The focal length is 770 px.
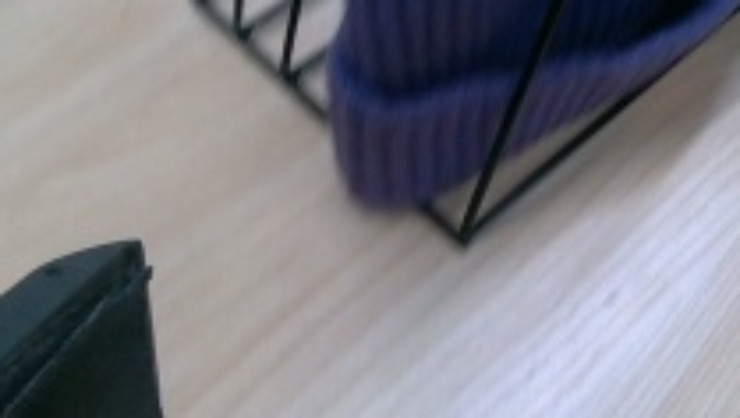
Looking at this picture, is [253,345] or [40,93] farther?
[40,93]

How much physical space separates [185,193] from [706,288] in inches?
6.79

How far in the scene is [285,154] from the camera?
0.891 ft

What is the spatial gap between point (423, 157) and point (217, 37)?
12.0 centimetres

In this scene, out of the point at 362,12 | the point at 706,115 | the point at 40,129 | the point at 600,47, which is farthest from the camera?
the point at 40,129

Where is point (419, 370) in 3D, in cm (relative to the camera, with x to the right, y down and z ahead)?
(1.5, 4.8, 22.6)

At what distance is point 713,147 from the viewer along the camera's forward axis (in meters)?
0.250

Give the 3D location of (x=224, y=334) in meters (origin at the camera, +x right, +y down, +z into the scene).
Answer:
(-0.044, 0.039, 0.240)

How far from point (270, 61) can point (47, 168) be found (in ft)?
0.291

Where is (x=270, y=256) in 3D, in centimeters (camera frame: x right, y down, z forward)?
(-3.2, 1.6, 25.2)

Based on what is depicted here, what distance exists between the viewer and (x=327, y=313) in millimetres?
239

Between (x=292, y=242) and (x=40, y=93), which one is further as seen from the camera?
(x=40, y=93)

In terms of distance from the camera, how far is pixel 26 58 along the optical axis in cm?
31.2

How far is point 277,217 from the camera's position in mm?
258

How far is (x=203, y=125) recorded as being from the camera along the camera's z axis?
283 mm

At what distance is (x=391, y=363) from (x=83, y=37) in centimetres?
18.7

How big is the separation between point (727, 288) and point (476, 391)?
0.082 meters

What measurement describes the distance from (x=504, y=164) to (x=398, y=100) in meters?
0.063

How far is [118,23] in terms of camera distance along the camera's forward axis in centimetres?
31.7

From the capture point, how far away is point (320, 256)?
249 millimetres

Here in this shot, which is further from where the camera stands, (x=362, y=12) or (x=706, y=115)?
(x=706, y=115)

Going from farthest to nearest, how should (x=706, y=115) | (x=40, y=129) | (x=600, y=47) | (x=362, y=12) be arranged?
1. (x=40, y=129)
2. (x=706, y=115)
3. (x=600, y=47)
4. (x=362, y=12)

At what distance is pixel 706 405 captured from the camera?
0.208 metres
